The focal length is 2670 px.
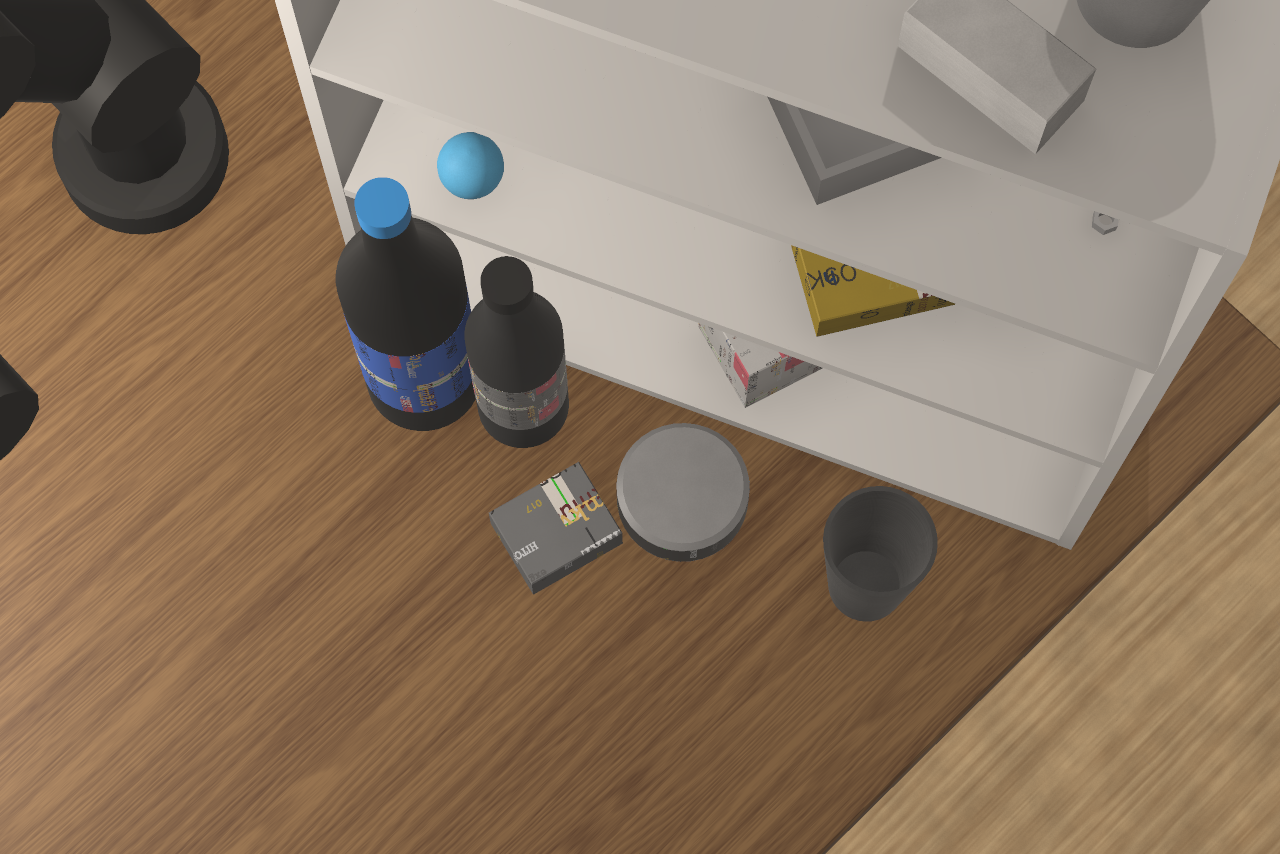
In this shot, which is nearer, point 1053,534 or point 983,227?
point 983,227

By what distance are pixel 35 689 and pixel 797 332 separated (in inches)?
21.25

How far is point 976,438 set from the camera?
1736 mm

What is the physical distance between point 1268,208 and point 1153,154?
1.61 m

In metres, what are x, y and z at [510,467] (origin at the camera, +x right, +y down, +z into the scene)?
(-0.084, 0.026, 1.741)

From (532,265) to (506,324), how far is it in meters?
0.22

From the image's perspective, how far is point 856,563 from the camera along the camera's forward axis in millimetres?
1717

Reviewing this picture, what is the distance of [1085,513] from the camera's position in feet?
5.40

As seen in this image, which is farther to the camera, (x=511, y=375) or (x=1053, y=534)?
(x=1053, y=534)

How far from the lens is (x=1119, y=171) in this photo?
4.054 feet

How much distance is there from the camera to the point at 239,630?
1.71m

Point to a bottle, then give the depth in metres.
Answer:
(516, 357), 1.595 metres

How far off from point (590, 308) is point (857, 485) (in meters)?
0.21

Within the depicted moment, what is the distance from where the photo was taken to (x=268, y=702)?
1694 millimetres

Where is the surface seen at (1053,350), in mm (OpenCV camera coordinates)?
(243, -45, 1573)

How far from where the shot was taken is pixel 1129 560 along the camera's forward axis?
2.68 meters

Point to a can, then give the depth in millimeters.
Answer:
(682, 492), 1699 millimeters

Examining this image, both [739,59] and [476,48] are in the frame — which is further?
[476,48]

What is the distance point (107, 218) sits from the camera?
176.6 centimetres
